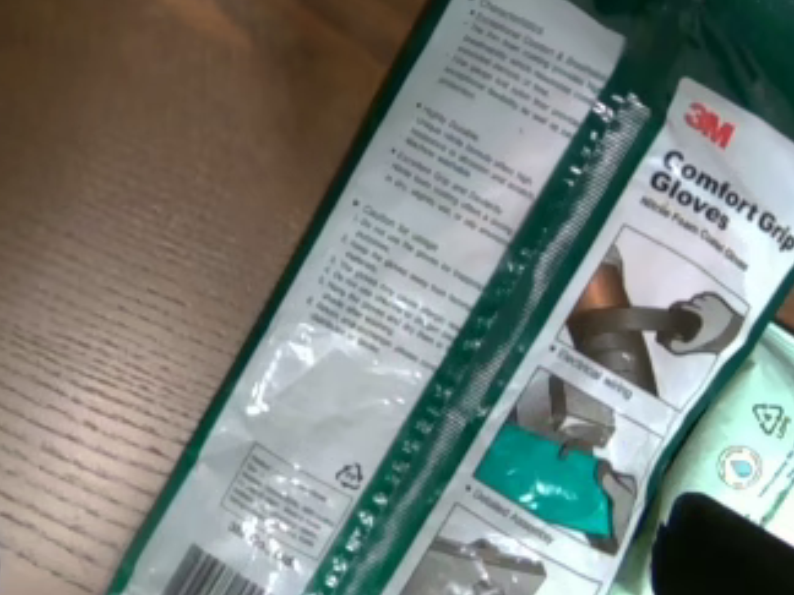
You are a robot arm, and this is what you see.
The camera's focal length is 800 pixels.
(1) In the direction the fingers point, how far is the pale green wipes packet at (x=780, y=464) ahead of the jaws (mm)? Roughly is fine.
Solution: 113
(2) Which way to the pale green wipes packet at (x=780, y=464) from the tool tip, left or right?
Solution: right
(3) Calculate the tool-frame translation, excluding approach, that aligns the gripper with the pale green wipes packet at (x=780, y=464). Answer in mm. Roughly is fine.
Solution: 137 to the right; 86 down
